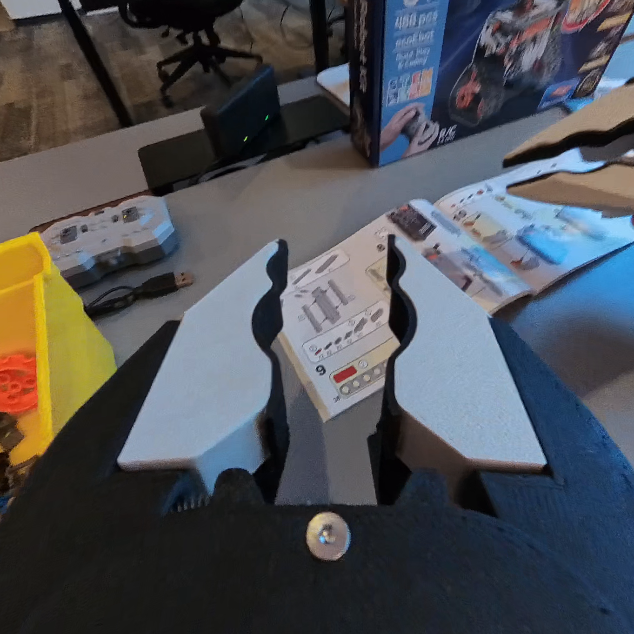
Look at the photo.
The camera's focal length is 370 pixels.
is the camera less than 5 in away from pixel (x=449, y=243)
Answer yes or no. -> no
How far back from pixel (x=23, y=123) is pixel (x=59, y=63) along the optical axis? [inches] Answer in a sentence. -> Pixel (x=59, y=63) is 20.3 in farther back.
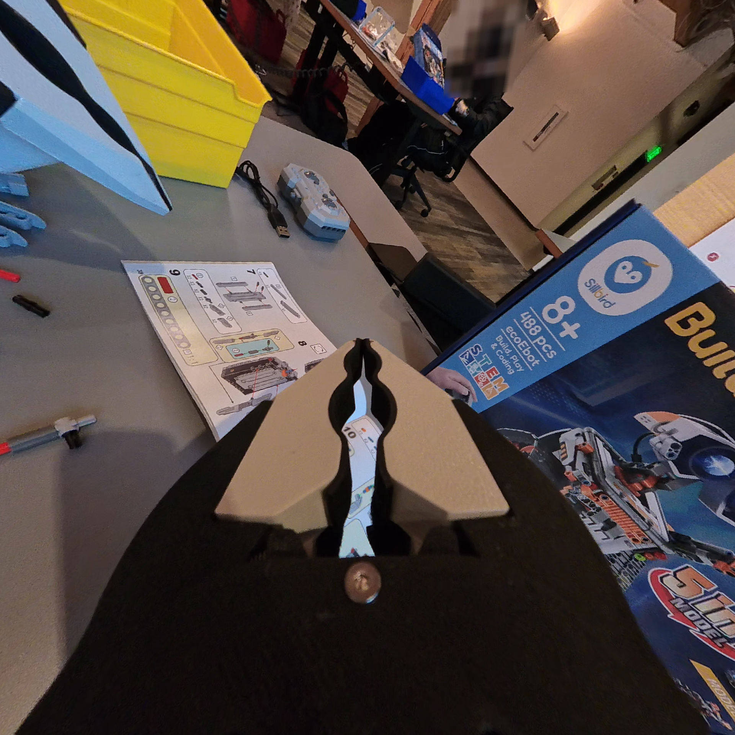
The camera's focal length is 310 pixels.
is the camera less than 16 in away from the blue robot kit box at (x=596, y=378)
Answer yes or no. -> yes
